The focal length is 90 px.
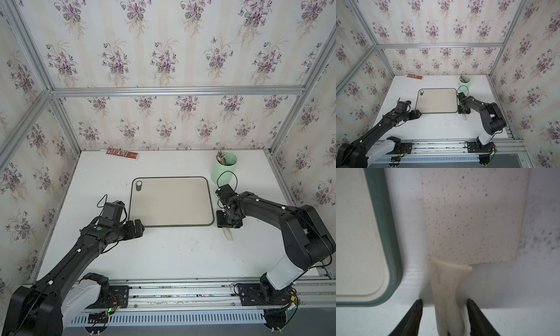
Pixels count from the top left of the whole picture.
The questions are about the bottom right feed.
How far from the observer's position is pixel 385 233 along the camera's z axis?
67 millimetres

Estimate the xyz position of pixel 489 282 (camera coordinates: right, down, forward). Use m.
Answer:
(0.038, 0.026, 0.090)

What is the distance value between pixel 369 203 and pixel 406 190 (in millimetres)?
29

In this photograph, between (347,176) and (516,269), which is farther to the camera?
(516,269)

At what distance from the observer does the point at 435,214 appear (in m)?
0.07

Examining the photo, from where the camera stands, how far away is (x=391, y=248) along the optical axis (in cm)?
7.1

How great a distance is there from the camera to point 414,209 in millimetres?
67

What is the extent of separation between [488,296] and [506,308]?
0.082 feet

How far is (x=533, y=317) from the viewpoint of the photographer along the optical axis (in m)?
0.10

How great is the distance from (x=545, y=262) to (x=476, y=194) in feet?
0.26

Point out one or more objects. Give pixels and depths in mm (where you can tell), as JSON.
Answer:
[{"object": "cream handle", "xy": [445, 284]}, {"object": "white knife", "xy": [445, 294], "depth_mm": 78}]

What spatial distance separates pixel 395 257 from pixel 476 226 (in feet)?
0.22

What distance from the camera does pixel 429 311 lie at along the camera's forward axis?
98mm

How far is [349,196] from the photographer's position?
61 millimetres

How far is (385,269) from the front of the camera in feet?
0.25

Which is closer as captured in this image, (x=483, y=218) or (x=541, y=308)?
(x=483, y=218)

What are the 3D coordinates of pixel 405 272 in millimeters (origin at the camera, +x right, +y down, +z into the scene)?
(-39, 17, 83)
